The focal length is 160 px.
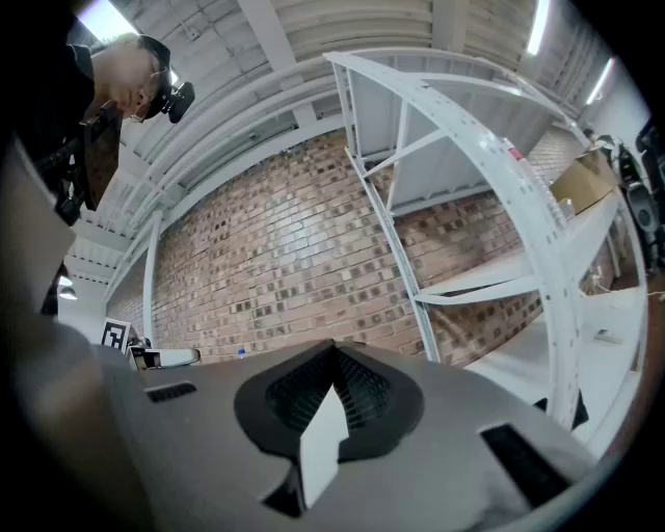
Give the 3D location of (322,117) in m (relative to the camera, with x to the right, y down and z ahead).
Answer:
(-0.103, -1.380, 1.202)

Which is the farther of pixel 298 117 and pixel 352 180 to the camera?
pixel 298 117

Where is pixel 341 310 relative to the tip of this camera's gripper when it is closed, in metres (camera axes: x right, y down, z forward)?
(0.045, 0.184, 0.626)

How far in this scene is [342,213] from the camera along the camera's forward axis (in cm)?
86.1

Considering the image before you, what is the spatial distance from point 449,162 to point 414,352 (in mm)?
827

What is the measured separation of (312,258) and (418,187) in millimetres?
620

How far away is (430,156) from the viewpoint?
1.427 feet

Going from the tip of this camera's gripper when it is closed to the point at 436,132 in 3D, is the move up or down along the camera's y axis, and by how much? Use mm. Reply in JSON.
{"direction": "up", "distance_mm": 263}

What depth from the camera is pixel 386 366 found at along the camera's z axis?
0.07 meters

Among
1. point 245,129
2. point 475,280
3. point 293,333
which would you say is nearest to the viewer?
point 475,280

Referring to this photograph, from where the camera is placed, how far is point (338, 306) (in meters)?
0.74

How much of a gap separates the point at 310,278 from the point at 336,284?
0.14 metres

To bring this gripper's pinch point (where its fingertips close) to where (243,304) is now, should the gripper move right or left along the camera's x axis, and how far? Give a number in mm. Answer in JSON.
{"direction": "left", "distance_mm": 536}

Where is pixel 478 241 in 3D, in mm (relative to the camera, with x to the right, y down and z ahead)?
(780, -103, 662)

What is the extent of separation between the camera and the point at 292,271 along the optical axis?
0.84 metres

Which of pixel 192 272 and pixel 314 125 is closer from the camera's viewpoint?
pixel 192 272

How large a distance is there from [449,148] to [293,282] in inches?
35.60

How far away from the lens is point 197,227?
3.842ft

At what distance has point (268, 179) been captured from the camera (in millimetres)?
1078

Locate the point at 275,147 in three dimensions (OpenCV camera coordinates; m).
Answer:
(-0.512, -1.015, 1.174)

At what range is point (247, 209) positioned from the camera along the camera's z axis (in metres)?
1.04

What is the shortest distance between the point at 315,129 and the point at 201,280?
61.53 inches

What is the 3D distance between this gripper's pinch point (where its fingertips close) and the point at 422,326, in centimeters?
65.2

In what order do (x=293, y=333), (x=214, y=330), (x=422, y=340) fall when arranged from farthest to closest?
(x=214, y=330) → (x=293, y=333) → (x=422, y=340)

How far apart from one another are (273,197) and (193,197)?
120.9cm

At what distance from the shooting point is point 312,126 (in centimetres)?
115.1
